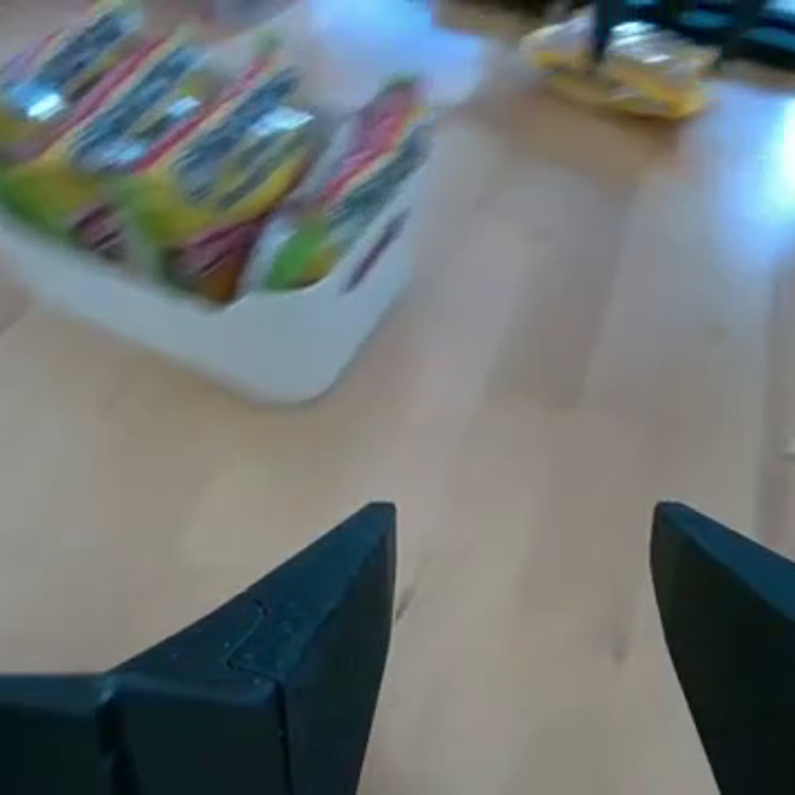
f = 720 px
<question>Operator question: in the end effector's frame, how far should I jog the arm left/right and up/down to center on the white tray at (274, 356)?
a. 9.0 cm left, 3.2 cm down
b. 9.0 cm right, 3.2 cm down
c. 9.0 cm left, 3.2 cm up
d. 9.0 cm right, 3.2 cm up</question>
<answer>a</answer>
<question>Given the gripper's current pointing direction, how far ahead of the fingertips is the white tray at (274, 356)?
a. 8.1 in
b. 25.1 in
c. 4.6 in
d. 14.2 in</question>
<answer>a</answer>
